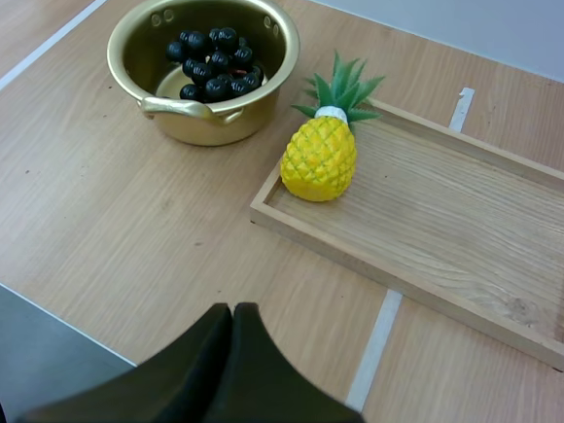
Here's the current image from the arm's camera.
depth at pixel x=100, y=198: 33.0 centimeters.
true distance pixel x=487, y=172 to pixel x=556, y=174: 5.5 centimeters.
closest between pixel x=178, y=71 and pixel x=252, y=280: Pixel x=252, y=280.
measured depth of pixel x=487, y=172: 34.4 centimeters.
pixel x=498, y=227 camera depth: 31.8 centimeters.
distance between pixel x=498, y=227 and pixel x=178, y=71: 34.4 centimeters.
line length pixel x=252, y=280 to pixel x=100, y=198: 15.5 centimeters.
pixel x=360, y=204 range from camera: 32.5 centimeters.
